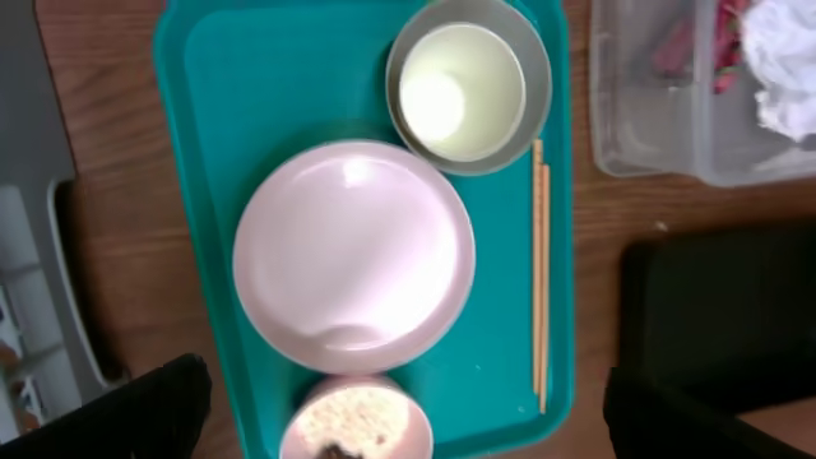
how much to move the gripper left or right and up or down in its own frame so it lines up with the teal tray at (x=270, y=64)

Left by 10.0 centimeters; up by 4.9 centimeters

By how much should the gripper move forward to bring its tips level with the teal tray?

About 25.0 centimeters

